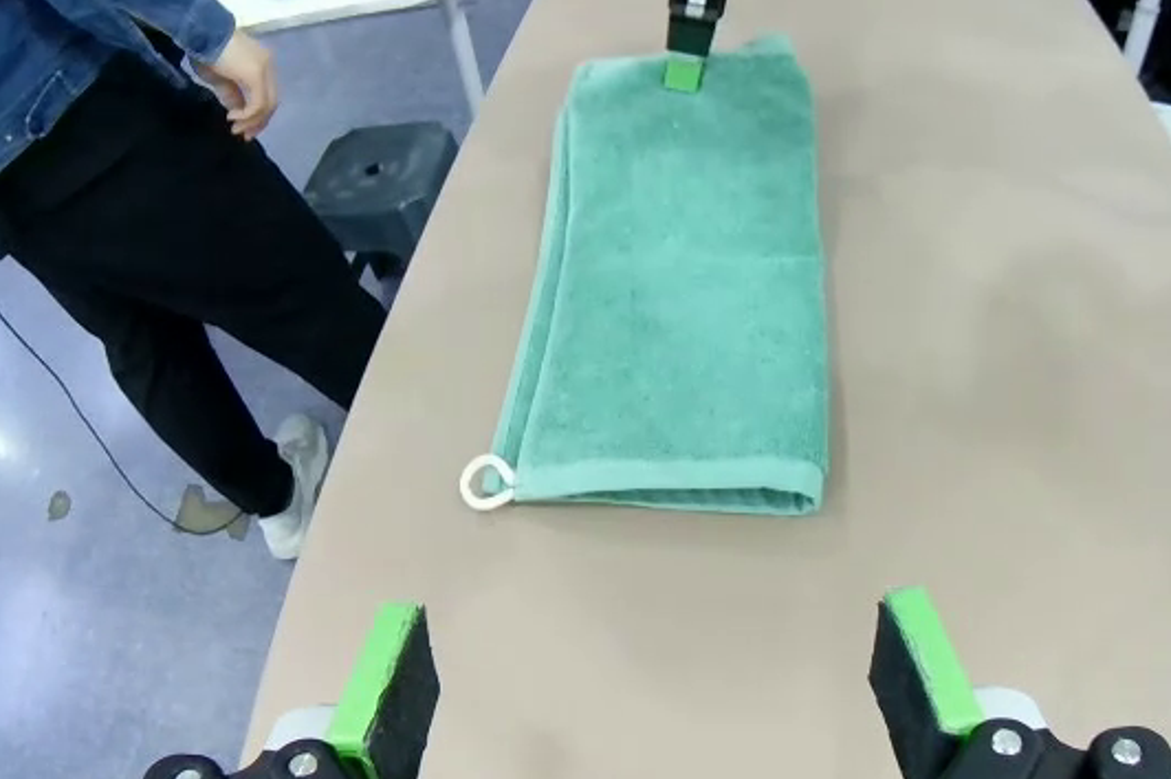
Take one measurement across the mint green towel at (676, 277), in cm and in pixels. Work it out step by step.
Real span ~ 17.6 cm
Edges: (535, 277), (822, 277)
Apparent span = 822 - 535 = 287 px
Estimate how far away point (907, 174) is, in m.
0.544
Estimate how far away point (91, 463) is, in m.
1.553
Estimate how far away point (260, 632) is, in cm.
130.6
